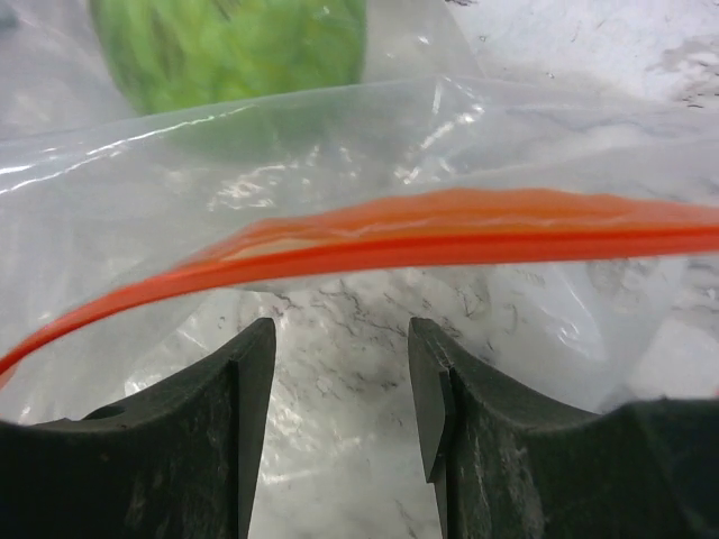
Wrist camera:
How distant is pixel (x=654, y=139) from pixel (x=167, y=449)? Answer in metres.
0.160 metres
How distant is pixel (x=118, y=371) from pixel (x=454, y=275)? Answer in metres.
0.179 metres
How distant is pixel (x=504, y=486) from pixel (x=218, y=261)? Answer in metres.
0.174 metres
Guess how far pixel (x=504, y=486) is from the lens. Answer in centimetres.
5.9 centimetres
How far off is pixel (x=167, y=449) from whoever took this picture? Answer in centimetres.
6.3 centimetres
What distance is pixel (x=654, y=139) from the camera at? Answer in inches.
5.6 inches
